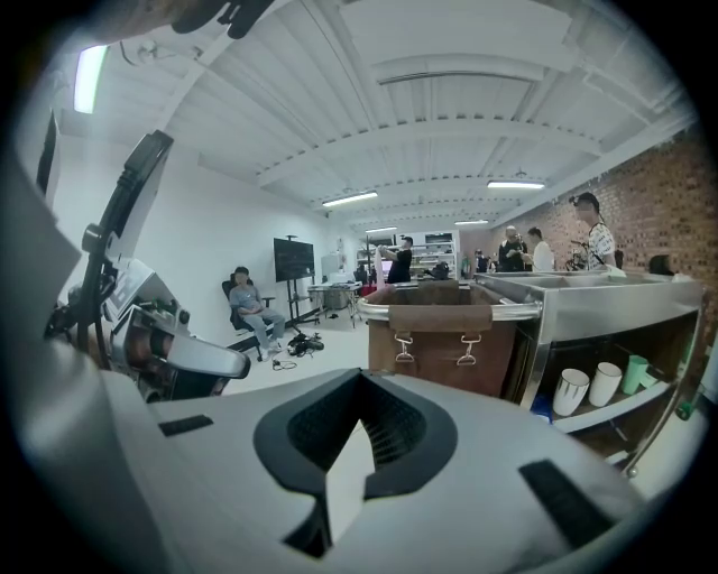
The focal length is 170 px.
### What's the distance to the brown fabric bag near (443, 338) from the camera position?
26.6 cm.

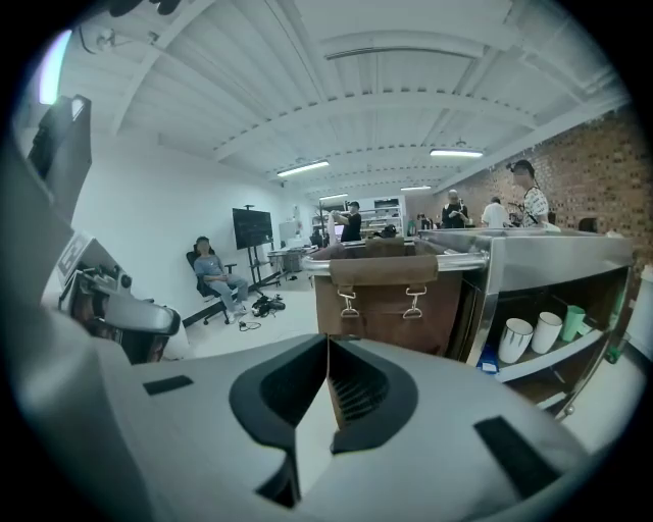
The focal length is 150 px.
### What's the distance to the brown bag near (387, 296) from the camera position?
24.7 cm.

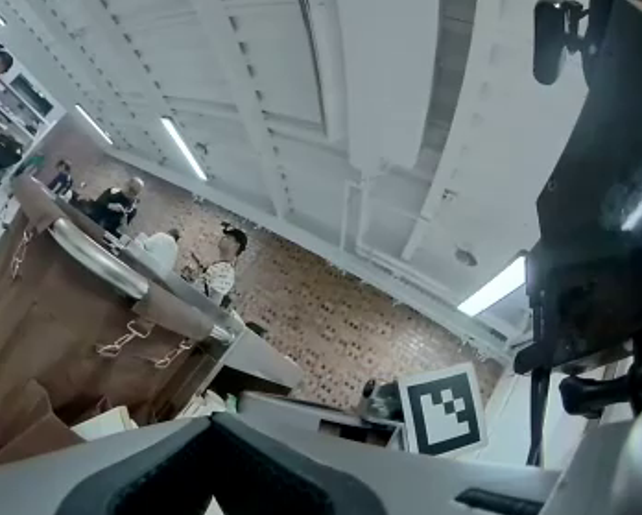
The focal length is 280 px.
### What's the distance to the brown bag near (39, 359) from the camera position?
19.7 cm.

